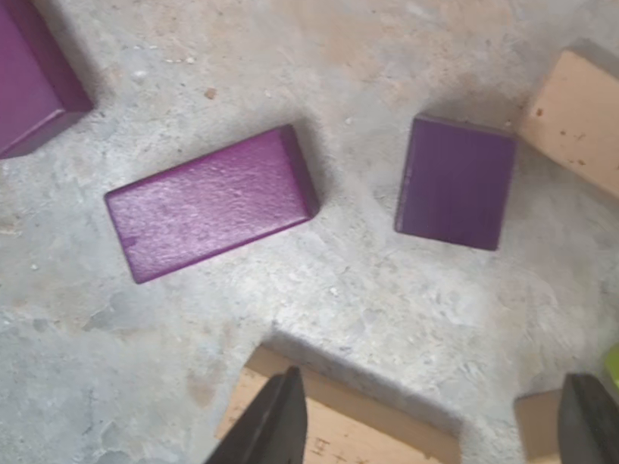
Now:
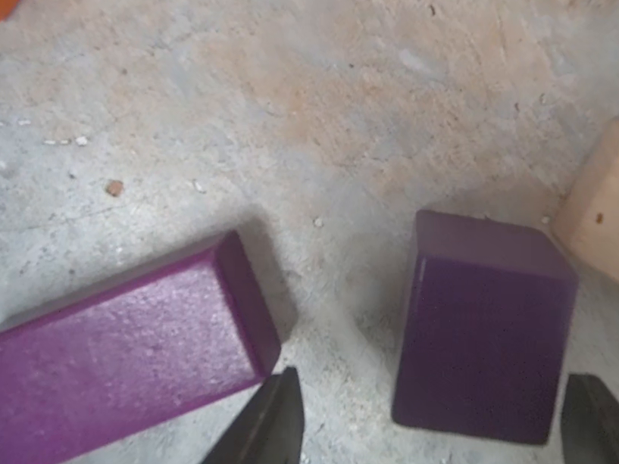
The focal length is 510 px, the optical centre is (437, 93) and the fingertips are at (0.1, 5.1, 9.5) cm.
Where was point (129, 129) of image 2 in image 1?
[222, 53]
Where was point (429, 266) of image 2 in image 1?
[417, 128]
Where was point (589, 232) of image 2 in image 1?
[532, 122]
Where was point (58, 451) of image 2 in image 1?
[171, 263]
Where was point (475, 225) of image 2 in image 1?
[456, 122]
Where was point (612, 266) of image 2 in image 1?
[548, 146]
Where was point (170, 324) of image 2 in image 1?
[249, 181]
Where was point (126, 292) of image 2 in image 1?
[220, 158]
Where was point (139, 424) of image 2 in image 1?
[225, 247]
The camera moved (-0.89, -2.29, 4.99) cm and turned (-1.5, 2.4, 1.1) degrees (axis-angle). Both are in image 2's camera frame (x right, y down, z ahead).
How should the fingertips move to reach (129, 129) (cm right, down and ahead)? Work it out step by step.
Same point in image 1: (222, 53)
Lens distortion: small
Without the rotation = (222, 53) rotated by (1.5, -2.4, -1.1) degrees = (195, 43)
Disparity in y = 43 - 129 = -86 px
Pixels from centre = 43 - 93 = -50 px
Depth = (focal length * move down - pixels from centre * move ahead) / disparity = (510 * (-2.29) - (-50) * 4.99) / (-86) = (-1167.9 - (-249.5)) / (-86) = -918.4 / (-86) = 10.7 cm
Right of the camera = (x - centre x) * depth / focal length = (129 - 437) * 10.7 / 510 = -6.5 cm
Down from the camera = (y - centre y) * depth / focal length = (129 - 93) * 10.7 / 510 = 0.8 cm
From the fingertips = (right, down, depth) - fingertips = (-6.5, 0.8, 10.7) - (0.1, 5.1, 9.5) = (-6.6, -4.3, 1.2) cm
Between the fingers? no
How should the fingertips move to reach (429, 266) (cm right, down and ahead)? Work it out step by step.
Same point in image 1: (417, 128)
Lens distortion: small
Without the rotation = (417, 128) rotated by (1.5, -2.4, -1.1) degrees = (396, 115)
Disparity in y = 115 - 266 = -151 px
Pixels from centre = 115 - 93 = 22 px
Depth = (focal length * move down - pixels from centre * move ahead) / disparity = (510 * (-2.29) - 22 * 4.99) / (-151) = (-1167.9 - 109.78) / (-151) = -1277.68 / (-151) = 8.5 cm
Right of the camera: about -0.1 cm
Down from the camera: about 2.7 cm
From the fingertips = (right, down, depth) - fingertips = (-0.1, 2.7, 8.5) - (0.1, 5.1, 9.5) = (-0.2, -2.4, -1.0) cm
Between the fingers? no
